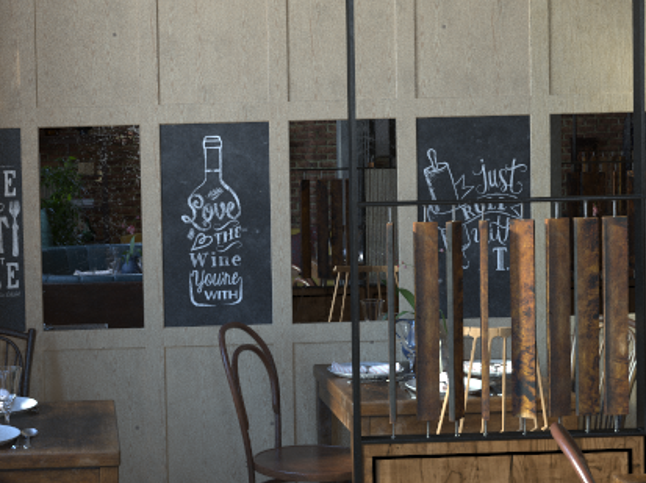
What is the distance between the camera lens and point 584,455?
3.63 m

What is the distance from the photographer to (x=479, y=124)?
210 inches

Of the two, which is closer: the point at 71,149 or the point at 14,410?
the point at 14,410

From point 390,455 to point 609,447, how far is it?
55 cm

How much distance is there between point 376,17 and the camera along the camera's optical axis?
5234 millimetres

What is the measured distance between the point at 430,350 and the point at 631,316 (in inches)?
83.6

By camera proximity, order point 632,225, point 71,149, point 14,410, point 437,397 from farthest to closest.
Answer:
point 632,225
point 71,149
point 14,410
point 437,397

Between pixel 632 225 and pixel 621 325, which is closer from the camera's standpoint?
pixel 621 325

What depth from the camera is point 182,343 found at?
17.1ft

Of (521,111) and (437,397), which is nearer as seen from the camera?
(437,397)

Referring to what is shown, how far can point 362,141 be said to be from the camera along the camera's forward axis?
5.26m

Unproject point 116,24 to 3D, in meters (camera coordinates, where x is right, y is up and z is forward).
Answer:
(-0.77, 0.81, 5.07)

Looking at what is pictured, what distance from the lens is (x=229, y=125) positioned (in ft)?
17.0

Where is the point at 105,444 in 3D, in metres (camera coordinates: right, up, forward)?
(-0.62, -0.58, 3.92)

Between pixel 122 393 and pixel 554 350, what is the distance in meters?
2.08

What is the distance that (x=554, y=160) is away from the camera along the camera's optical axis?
17.7 ft

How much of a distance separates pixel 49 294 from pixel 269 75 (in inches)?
45.9

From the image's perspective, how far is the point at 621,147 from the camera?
5.43 meters

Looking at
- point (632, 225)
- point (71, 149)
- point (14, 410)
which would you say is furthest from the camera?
point (632, 225)

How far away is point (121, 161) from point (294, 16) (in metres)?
0.85

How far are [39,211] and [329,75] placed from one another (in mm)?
1200

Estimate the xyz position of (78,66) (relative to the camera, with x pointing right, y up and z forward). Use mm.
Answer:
(-907, 653, 5058)

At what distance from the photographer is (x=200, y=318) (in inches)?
205
